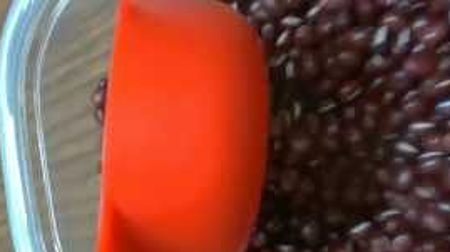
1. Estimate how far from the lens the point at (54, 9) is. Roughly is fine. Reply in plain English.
Looking through the camera, the point at (54, 9) is about 6 in away.
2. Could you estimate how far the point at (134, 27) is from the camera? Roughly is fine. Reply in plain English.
Looking through the camera, the point at (134, 27) is about 4 in away.
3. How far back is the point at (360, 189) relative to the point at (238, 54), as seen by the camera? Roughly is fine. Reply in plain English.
The distance from the camera to the point at (360, 189) minus the distance to the point at (238, 54) comes out to 2 in.
